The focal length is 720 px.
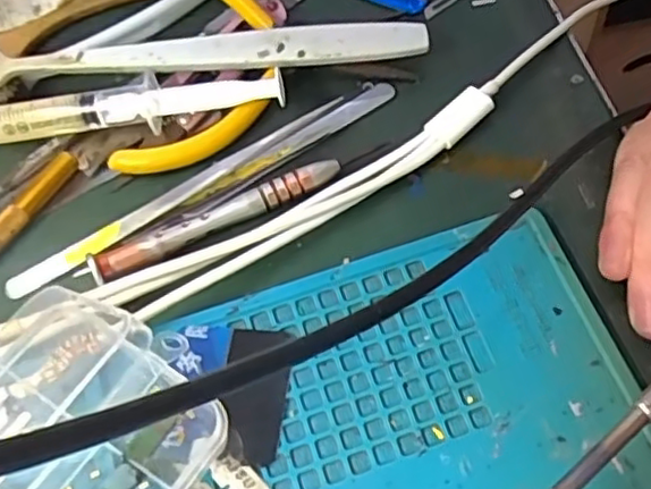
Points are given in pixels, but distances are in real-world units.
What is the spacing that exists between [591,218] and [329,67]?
0.387ft

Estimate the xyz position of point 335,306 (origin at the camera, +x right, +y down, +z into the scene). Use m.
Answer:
(0.004, 0.021, 0.244)

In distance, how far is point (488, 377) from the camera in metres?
0.225

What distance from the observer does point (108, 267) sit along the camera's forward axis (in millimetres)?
252

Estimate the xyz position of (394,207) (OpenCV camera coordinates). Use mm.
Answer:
(26, -14, 263)

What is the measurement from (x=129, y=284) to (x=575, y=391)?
151mm

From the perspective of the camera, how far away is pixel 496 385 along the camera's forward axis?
0.224 m

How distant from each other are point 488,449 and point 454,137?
11.7cm

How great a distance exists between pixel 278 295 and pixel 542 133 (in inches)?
4.73

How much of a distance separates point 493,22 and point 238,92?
0.114 metres

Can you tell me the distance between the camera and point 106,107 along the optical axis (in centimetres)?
27.8

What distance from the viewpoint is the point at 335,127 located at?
0.284 m

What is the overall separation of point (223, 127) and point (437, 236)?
92 mm

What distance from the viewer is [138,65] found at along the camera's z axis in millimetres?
282

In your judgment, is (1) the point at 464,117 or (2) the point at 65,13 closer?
(1) the point at 464,117

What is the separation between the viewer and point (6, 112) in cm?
28.1

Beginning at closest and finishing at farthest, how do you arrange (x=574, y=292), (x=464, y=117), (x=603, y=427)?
(x=603, y=427)
(x=574, y=292)
(x=464, y=117)

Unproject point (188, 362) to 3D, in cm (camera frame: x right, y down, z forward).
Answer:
(-4.4, 3.8, 23.6)

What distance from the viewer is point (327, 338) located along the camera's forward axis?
15.1 cm

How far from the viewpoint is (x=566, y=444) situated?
21.2cm

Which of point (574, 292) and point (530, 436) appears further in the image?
point (574, 292)

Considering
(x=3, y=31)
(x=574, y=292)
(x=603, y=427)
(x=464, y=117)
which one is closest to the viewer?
(x=603, y=427)

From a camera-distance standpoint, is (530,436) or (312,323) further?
(312,323)
